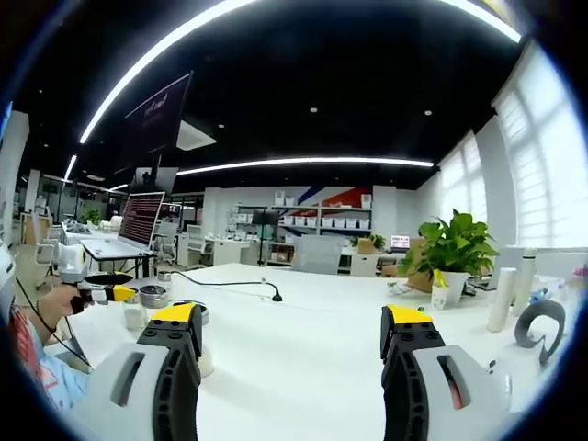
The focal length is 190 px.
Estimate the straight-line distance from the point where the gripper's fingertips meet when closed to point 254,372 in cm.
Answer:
23.6

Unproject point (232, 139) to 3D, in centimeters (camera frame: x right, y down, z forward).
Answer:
(-111.5, -150.9, 327.8)

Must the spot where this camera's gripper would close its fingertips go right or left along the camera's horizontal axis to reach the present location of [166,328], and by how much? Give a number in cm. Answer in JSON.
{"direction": "left", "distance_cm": 7.6}

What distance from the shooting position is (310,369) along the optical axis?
0.845 ft

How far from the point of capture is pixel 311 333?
407 mm

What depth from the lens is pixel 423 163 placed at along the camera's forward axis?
124.02 inches

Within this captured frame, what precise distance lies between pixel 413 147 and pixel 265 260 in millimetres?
4506

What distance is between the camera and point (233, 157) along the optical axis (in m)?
4.178

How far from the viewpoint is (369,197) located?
509.4 centimetres

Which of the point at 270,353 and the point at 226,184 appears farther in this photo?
the point at 226,184

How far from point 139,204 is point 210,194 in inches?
198.21

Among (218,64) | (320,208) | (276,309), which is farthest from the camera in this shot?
(320,208)

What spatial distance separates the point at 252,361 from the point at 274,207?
5.481 metres

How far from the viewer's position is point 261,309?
0.543 m

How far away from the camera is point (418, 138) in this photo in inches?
108.11

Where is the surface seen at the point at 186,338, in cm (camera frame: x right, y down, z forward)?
(-5.1, 5.7, 6.9)

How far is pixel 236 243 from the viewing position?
3732mm

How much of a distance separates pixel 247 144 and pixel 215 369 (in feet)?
12.571

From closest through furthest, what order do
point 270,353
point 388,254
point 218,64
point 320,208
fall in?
point 270,353 < point 218,64 < point 388,254 < point 320,208

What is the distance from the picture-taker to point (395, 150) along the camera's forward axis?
335.6 centimetres

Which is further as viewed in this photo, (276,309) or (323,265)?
(323,265)

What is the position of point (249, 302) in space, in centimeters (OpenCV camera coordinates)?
(-14.1, 27.3, 58.3)

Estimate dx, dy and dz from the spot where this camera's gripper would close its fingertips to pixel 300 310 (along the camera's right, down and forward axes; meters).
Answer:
(0.015, 0.229, 0.426)

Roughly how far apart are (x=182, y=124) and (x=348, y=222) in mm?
4526

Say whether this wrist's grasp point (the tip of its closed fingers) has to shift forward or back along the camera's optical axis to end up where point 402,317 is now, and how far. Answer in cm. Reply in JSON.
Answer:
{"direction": "back", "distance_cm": 4.1}

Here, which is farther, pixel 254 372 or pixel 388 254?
pixel 388 254

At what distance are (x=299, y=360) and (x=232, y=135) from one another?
11.658 ft
